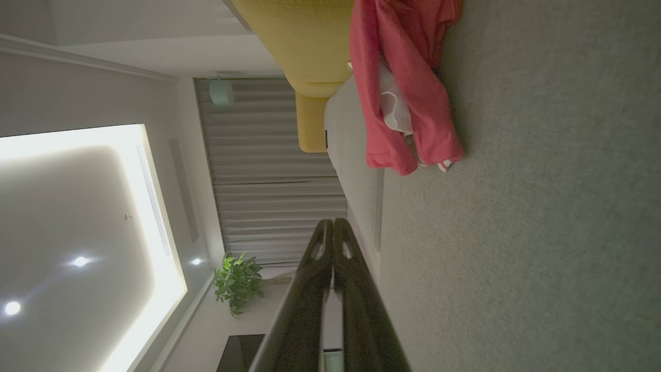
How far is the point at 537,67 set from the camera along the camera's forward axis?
12.3 cm

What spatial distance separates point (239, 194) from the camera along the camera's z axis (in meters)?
4.05

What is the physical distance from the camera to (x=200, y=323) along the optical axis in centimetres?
328.2

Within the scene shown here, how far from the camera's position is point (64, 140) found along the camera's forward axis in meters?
1.76

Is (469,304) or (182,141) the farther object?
(182,141)

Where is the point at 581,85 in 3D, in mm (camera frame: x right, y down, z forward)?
(108, -52, 104)

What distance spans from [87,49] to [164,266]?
7.215 ft

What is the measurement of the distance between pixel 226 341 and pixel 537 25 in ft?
11.82

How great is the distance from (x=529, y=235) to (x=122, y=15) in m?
2.35

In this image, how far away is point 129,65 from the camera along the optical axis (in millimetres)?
2394

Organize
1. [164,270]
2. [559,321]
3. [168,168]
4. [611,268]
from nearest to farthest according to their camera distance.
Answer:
[611,268] < [559,321] < [164,270] < [168,168]

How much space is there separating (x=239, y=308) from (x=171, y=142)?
243.6 cm

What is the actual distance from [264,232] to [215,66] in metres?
2.49

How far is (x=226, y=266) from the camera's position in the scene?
3.67 m

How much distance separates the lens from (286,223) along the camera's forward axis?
4248 millimetres

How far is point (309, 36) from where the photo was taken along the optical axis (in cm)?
59.1

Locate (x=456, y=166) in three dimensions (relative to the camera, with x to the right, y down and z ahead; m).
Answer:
(0.096, -0.031, 0.193)

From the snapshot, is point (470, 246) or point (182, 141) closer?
point (470, 246)

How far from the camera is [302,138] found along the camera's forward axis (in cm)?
293.6

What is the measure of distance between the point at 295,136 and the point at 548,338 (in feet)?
12.76

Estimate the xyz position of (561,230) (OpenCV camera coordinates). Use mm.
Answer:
(109, 11, 117)

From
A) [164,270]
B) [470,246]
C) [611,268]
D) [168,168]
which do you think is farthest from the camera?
[168,168]
